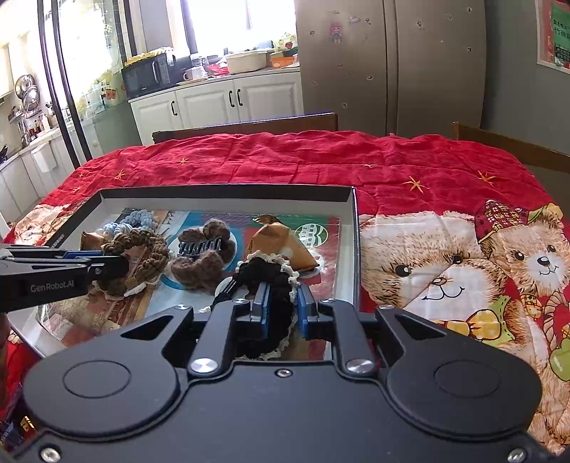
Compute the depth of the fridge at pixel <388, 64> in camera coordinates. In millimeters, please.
958 mm
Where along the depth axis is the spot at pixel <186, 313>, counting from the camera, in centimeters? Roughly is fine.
8 cm
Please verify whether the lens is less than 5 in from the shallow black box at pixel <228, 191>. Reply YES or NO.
NO
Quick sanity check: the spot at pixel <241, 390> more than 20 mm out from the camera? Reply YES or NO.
YES
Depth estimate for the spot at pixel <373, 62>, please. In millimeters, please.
970 mm
